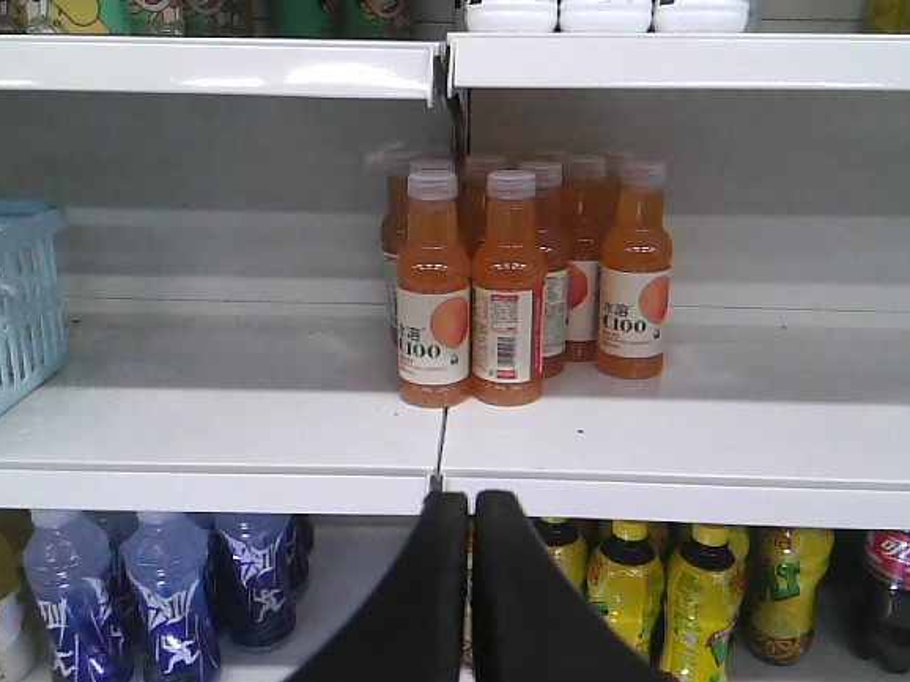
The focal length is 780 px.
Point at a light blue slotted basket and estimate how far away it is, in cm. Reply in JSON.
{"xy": [16, 303], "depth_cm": 64.7}
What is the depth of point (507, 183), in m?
0.62
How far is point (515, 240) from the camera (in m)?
0.64
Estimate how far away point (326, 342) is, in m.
0.81
